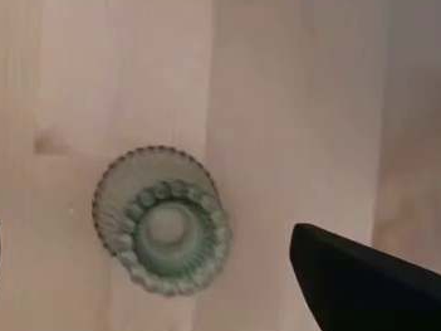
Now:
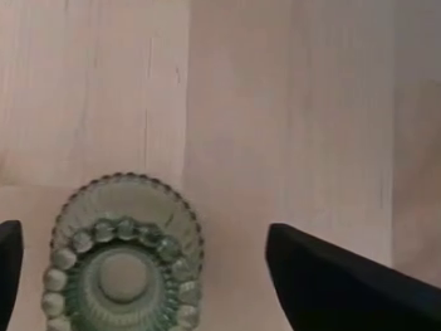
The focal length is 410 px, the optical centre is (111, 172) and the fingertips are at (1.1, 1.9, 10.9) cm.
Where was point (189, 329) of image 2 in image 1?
[219, 267]
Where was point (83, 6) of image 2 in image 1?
[120, 1]
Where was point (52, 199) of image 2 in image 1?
[94, 167]
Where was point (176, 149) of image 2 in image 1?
[199, 127]
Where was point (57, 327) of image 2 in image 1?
[128, 258]
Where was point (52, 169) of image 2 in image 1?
[93, 141]
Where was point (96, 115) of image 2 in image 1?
[128, 95]
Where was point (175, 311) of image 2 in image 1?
[208, 251]
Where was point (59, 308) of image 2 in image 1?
[130, 245]
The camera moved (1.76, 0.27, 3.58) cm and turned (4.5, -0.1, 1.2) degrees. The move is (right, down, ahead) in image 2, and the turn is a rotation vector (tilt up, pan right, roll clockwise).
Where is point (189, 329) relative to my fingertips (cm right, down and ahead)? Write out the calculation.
In image 1: (219, 267)
Lens distortion: small
Corrected for the turn = (219, 267) rotated by (-4.5, 0.1, -1.2) degrees = (224, 299)
Shift in x = 224 - 189 = 35 px
Pixels from centre = 224 - 111 = 113 px
Depth = (focal length · move right - pixels from centre · move ahead) / shift = (410 · 1.76 - 113 · 3.58) / 35 = (721.6 - 404.54) / 35 = 317.06 / 35 = 9.1 cm
Right of the camera = (x - centre x) · depth / focal length = (189 - 111) · 9.1 / 410 = 1.7 cm
Down from the camera = (y - centre y) · depth / focal length = (329 - 172) · 9.1 / 410 = 3.5 cm
From the fingertips = (right, down, depth) - fingertips = (1.7, 3.5, 9.1) - (1.1, 1.9, 10.9) = (0.6, 1.6, -1.8) cm
If I closed now, would that point be between the fingertips? yes
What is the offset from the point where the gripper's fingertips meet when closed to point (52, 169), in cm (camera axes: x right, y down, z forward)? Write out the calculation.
In image 1: (93, 141)
Lens distortion: small
Corrected for the turn = (93, 141) rotated by (-4.5, 0.1, -1.2) degrees = (93, 174)
Shift in x = 93 - 52 = 41 px
Pixels from centre = 93 - 111 = -18 px
Depth = (focal length · move right - pixels from centre · move ahead) / shift = (410 · 1.76 - (-18) · 3.58) / 41 = (721.6 - (-64.44)) / 41 = 786.04 / 41 = 19.2 cm
Right of the camera = (x - centre x) · depth / focal length = (52 - 111) · 19.2 / 410 = -2.8 cm
Down from the camera = (y - centre y) · depth / focal length = (169 - 172) · 19.2 / 410 = -0.1 cm
From the fingertips = (right, down, depth) - fingertips = (-2.8, -0.1, 19.2) - (1.1, 1.9, 10.9) = (-3.9, -2.0, 8.3) cm
If I closed now, would that point be between the fingertips? no
